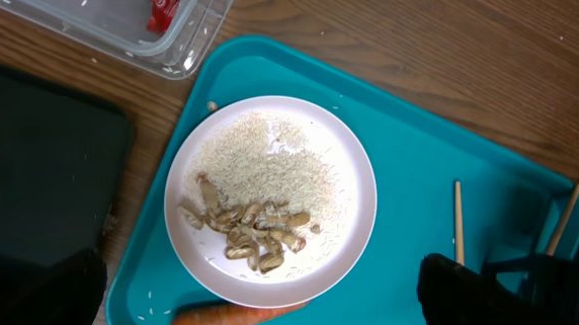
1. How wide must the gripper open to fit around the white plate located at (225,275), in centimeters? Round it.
19 cm
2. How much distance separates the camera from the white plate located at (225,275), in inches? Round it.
12 in
